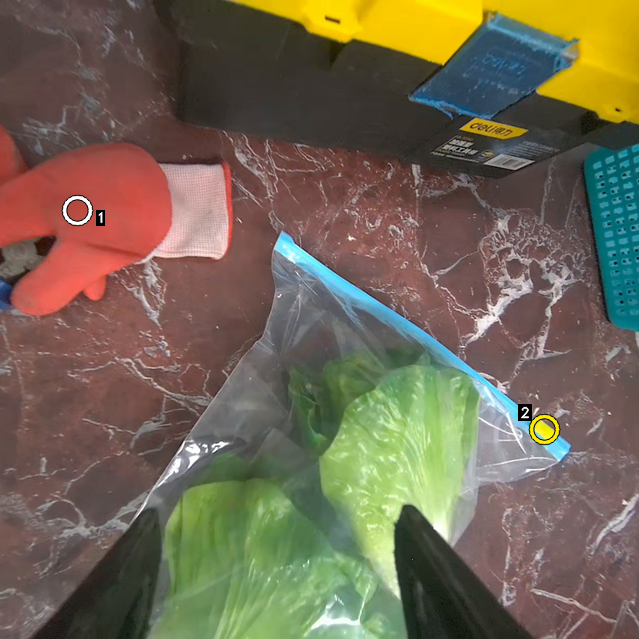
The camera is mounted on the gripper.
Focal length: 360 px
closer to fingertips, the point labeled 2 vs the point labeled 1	the point labeled 1
